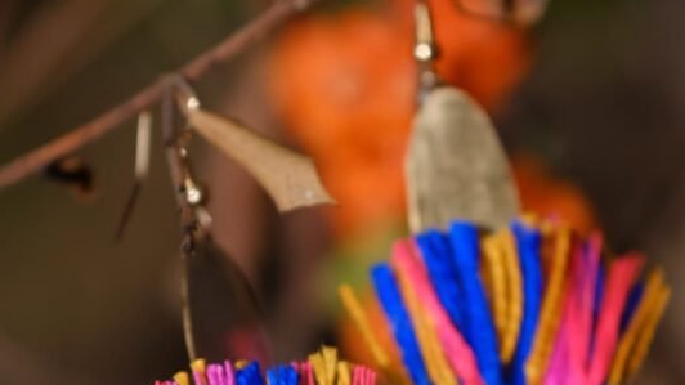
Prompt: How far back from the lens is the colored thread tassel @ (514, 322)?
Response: about 28.6 cm

